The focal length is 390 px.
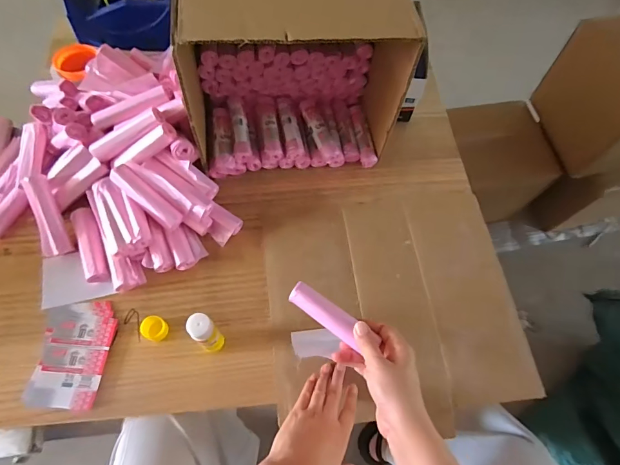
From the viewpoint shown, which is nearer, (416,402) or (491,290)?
(416,402)

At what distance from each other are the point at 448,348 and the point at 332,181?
320 mm

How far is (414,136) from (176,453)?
0.632 metres

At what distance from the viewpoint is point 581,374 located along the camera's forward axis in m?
0.934

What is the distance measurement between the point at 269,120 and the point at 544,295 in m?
0.936

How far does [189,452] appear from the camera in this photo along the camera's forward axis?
49.7 cm

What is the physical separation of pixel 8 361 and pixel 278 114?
53.8 centimetres

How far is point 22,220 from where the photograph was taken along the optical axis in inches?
23.60

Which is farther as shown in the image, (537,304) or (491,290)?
(537,304)

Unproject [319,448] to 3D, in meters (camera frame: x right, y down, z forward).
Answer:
(0.011, 0.231, 0.415)

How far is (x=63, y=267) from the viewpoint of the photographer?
574 mm

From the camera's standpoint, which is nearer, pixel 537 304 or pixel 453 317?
pixel 453 317

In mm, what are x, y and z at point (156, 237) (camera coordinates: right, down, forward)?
(-227, 7, 573)

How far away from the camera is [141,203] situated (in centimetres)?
57.0

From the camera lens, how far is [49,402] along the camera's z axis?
0.498 metres

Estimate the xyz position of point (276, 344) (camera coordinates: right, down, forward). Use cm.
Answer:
(-4.6, 15.8, 54.3)

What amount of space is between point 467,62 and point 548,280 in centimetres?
86.2

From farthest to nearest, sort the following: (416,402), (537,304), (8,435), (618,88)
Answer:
(537,304)
(618,88)
(8,435)
(416,402)

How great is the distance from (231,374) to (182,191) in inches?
10.67

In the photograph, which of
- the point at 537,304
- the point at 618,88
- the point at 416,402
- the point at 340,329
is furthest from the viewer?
the point at 537,304

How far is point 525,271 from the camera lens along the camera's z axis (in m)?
1.143

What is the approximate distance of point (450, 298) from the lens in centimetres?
58.3

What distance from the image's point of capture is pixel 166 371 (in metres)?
0.519
